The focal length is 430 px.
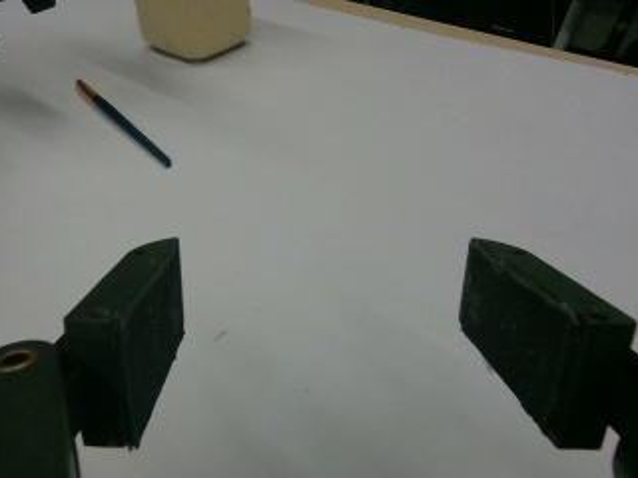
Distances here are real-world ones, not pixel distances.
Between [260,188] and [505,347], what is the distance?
183 millimetres

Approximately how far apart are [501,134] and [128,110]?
264 millimetres

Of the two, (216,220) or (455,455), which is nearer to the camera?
(455,455)

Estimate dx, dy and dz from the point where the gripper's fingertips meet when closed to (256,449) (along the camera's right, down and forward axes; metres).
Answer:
(-0.021, 0.066, 0.035)

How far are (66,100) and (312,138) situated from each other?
0.637 feet

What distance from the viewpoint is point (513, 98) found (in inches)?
13.44

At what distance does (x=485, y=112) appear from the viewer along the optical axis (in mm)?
325

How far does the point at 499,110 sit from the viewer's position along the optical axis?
12.88 inches

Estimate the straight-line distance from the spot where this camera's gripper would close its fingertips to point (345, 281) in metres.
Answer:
0.09

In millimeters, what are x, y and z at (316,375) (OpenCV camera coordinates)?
(-2, 53, 169)

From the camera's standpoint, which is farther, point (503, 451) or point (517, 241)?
point (517, 241)

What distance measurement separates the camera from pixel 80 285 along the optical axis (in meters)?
0.19

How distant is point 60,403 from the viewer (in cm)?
5.2

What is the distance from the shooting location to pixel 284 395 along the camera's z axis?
0.16m

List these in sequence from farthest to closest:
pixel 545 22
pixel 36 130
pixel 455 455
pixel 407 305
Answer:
pixel 545 22 → pixel 36 130 → pixel 407 305 → pixel 455 455

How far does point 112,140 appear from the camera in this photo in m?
0.28

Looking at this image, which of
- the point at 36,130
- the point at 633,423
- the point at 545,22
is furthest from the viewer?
the point at 545,22

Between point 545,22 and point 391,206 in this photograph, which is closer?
point 391,206

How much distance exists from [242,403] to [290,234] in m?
0.09

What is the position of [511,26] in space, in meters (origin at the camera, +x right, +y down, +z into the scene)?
(0.727, -0.808, 1.700)

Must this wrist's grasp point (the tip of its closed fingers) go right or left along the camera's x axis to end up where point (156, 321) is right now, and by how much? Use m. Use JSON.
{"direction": "left", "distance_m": 0.029}

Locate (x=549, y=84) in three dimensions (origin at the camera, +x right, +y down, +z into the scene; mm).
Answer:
(184, -124, 361)

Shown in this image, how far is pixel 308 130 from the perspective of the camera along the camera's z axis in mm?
299

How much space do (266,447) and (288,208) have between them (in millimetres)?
127

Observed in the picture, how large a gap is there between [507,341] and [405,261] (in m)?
0.13

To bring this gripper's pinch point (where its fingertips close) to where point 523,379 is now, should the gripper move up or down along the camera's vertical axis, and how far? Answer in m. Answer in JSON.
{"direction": "down", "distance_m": 0.020}

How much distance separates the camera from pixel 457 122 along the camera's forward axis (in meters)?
0.31
